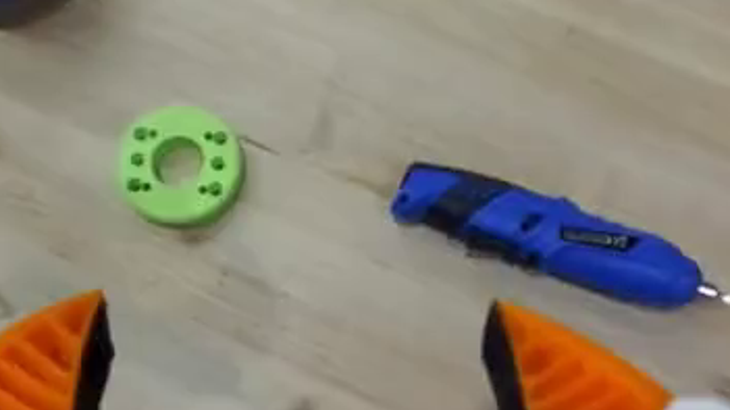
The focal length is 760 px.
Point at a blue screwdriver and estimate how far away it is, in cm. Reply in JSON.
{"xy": [533, 227], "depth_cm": 50.0}
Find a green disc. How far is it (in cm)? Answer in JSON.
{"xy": [186, 205], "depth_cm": 52.9}
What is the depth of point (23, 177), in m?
0.559
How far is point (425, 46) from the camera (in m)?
0.569
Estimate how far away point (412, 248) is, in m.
0.535
